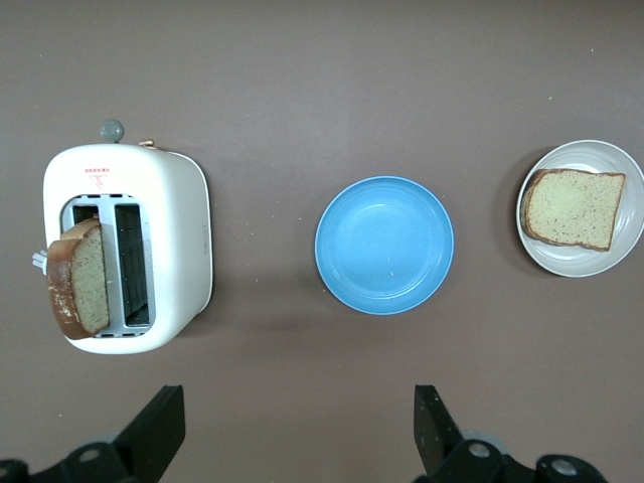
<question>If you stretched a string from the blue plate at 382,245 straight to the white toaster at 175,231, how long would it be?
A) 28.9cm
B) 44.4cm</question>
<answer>A</answer>
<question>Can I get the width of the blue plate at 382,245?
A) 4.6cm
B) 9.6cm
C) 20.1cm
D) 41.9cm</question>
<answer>C</answer>
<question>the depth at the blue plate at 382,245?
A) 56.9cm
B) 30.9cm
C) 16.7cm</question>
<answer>A</answer>
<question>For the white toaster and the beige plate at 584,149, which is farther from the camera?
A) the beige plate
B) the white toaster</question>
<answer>A</answer>
